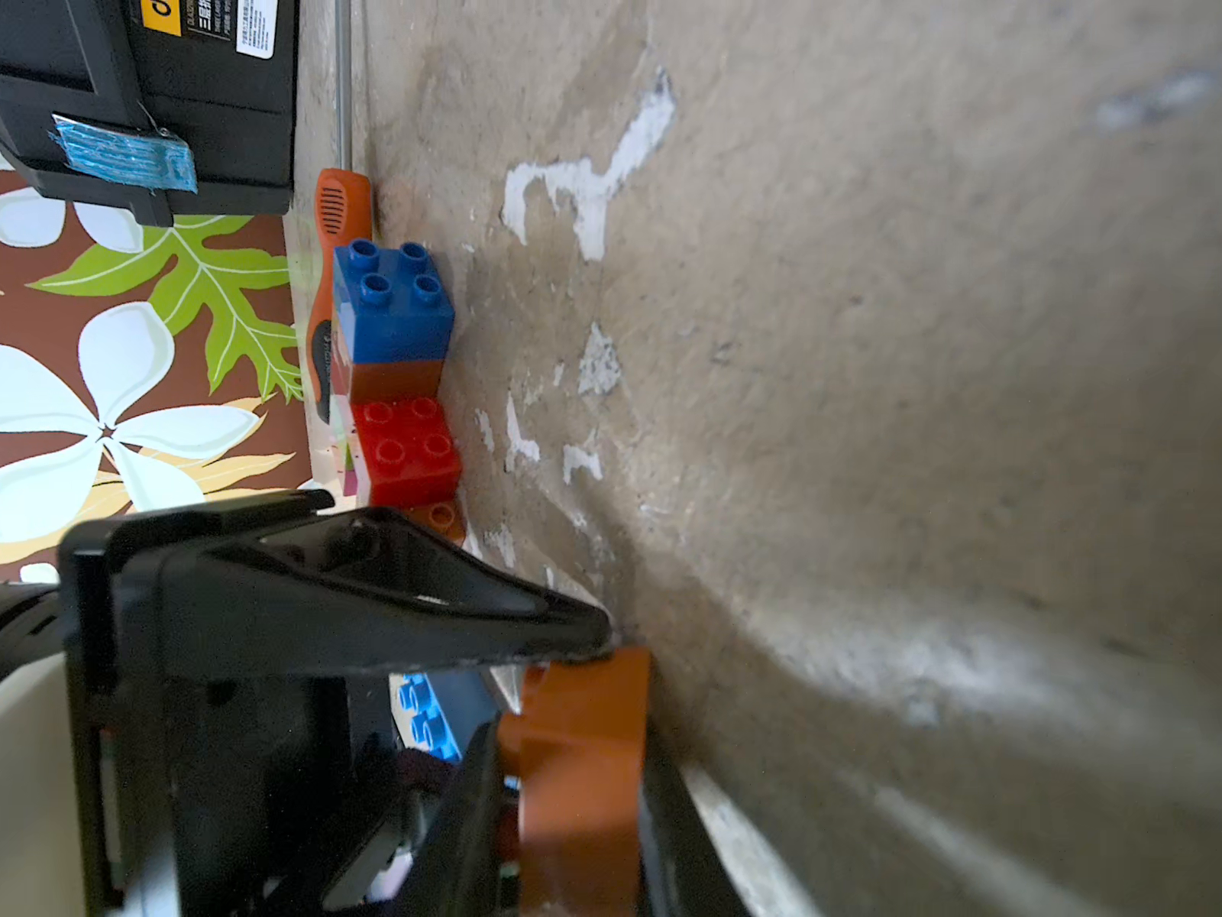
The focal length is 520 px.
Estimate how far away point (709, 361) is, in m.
0.083
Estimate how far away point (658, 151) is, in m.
0.086
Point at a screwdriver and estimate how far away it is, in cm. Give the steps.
Pixel: (345, 192)
Edge pixels: (315, 210), (372, 213)
Span in the image = √((372 - 315)² + (213 - 210)²) = 57 px
True span ≈ 2.4 cm
Distance = focal length · true span / span in the image = 520 · 2.4 / 57 = 21.9 cm
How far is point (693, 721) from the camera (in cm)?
9.8
